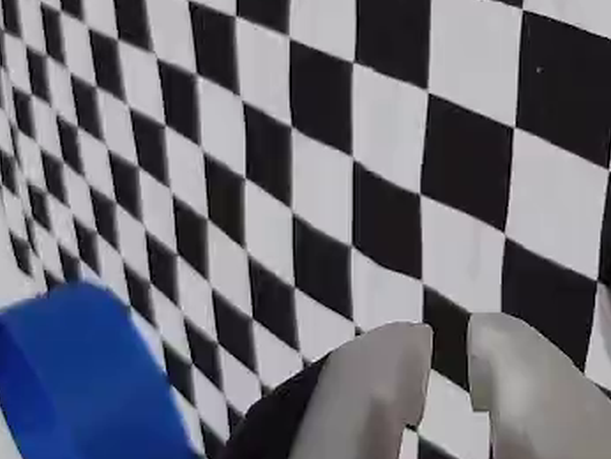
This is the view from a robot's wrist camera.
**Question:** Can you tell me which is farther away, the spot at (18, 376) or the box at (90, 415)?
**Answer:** spot at (18, 376)

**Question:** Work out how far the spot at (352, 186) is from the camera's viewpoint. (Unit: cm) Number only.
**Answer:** 19.4

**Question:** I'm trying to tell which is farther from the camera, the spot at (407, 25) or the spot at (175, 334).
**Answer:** spot at (175, 334)

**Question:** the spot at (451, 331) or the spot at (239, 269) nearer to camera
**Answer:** spot at (451, 331)

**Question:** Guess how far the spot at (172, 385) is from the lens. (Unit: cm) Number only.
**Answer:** 31.8

